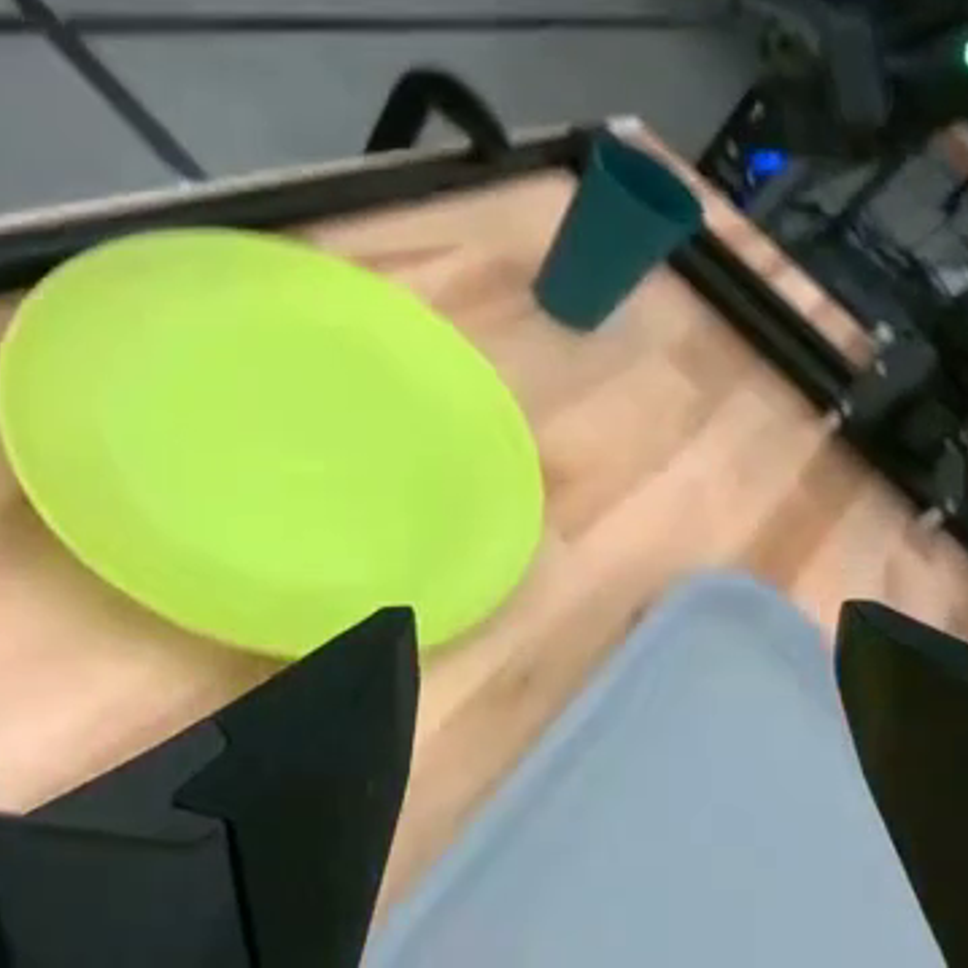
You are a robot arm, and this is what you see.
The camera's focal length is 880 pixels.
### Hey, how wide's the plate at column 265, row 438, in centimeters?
24.3

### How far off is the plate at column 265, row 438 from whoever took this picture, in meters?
0.408

